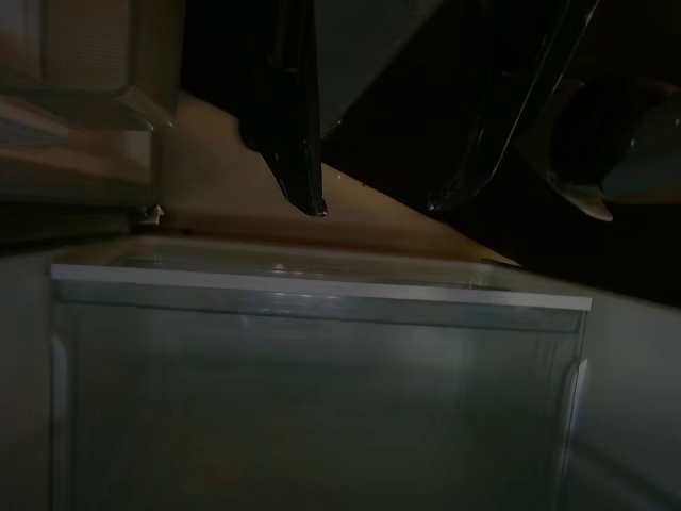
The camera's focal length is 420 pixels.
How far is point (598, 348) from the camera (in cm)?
35.2
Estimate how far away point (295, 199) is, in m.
0.102
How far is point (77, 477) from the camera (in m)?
0.343
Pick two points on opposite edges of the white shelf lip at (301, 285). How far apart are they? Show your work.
Real size ~ 43.2 cm
Edge pixels: (51, 271), (590, 302)
Apparent size = sqrt((590 - 51)**2 + (302 - 271)**2) = 540 px
